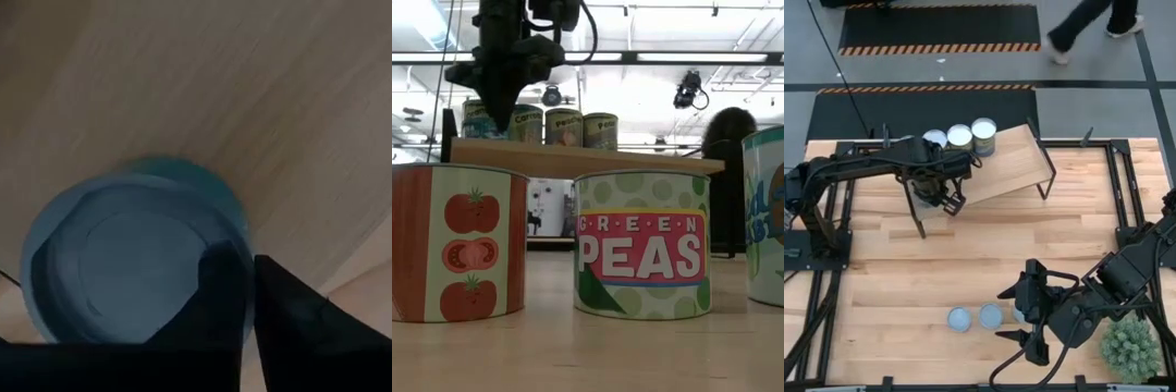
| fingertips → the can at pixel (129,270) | 3.9 cm. |
